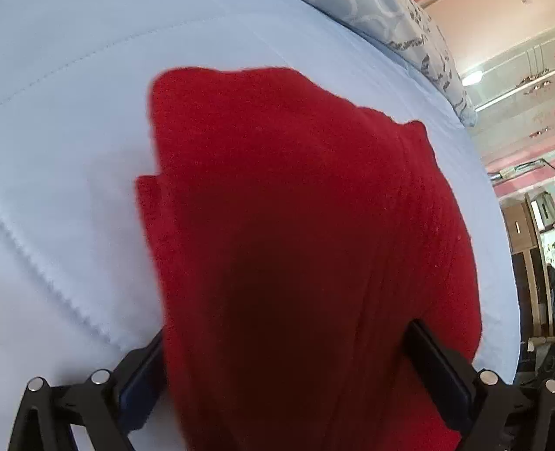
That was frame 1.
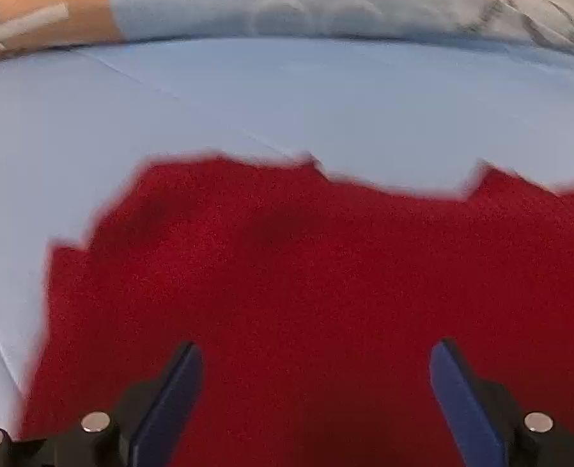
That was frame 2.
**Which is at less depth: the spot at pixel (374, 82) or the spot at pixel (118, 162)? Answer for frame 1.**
spot at pixel (118, 162)

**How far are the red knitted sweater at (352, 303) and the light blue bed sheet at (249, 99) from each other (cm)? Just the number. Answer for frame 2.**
26.2

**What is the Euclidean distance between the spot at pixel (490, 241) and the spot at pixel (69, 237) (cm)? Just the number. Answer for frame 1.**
77.1

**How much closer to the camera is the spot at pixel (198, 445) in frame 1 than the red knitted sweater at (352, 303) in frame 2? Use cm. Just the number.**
10.3

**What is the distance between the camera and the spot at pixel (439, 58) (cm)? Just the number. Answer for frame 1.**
52.9

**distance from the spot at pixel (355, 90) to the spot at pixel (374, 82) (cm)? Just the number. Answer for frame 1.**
9.5

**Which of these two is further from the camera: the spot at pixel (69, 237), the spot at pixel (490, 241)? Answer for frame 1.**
spot at pixel (490, 241)

